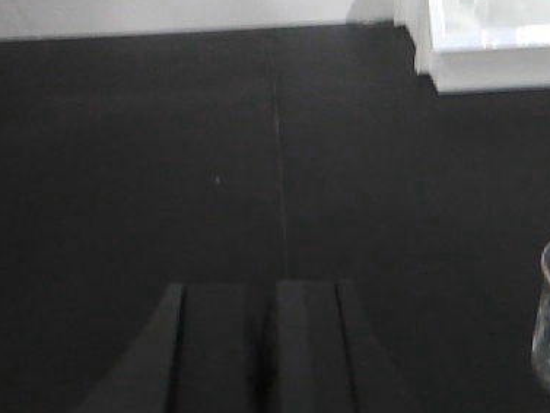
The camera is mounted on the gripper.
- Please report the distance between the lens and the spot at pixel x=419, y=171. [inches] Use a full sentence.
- The z-distance from the camera to the spot at pixel x=419, y=171 is 22.1 inches.
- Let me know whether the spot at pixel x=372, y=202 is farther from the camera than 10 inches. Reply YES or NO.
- YES
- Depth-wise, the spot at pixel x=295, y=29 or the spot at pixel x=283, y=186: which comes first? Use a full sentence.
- In the depth comparison of the spot at pixel x=295, y=29 and the spot at pixel x=283, y=186, the closer one is the spot at pixel x=283, y=186.
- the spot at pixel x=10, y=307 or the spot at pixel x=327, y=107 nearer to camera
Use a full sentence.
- Looking at the spot at pixel x=10, y=307 and the spot at pixel x=327, y=107, what sits nearer the lens is the spot at pixel x=10, y=307.
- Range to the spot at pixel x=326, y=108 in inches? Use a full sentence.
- The spot at pixel x=326, y=108 is at a depth of 25.8 inches.
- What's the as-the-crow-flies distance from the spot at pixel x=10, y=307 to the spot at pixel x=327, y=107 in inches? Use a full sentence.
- Measured in 3D, the distance from the spot at pixel x=10, y=307 to the spot at pixel x=327, y=107 is 13.0 inches.
